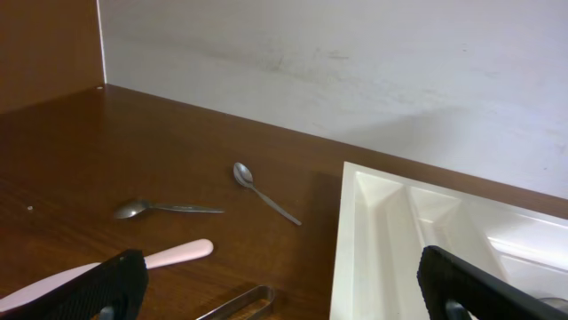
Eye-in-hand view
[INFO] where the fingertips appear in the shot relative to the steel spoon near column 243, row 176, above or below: below
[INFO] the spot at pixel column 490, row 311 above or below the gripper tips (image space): below
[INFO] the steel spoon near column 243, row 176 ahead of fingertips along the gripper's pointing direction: 0.312 metres
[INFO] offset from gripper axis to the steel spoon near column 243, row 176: left 0.063 metres; down 0.142 metres
